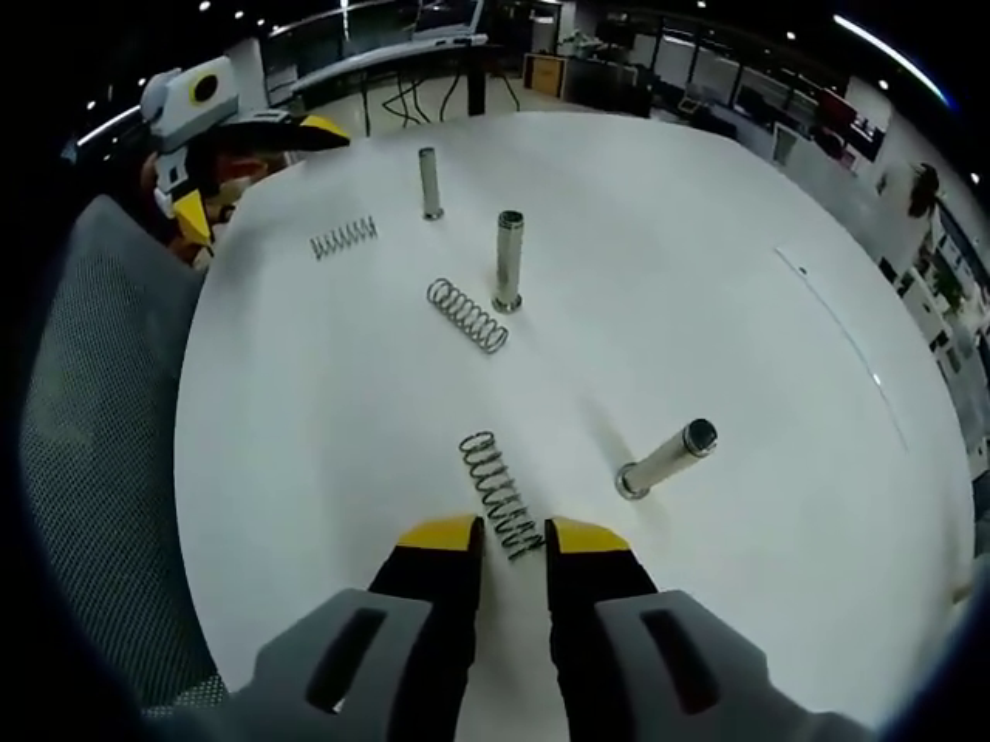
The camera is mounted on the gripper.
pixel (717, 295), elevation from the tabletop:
0 millimeters
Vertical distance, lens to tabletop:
138 millimeters
